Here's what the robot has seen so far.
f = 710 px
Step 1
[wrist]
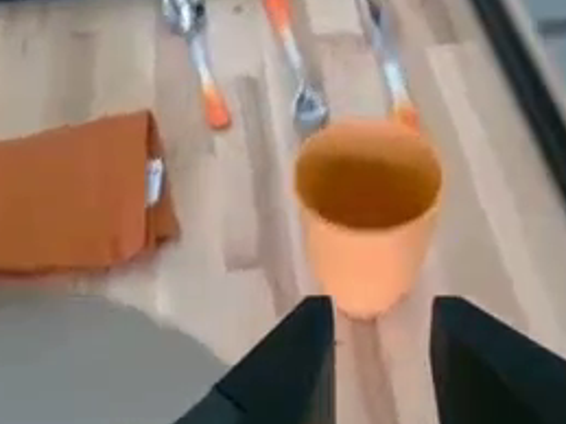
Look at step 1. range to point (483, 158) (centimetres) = 50
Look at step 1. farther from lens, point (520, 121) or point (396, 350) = point (520, 121)
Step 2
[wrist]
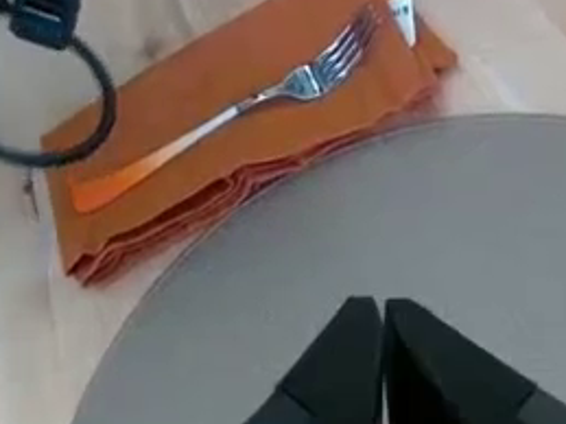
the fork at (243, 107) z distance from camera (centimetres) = 39
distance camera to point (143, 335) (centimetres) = 36
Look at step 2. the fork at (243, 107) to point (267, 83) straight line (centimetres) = 2
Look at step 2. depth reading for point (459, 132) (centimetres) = 35
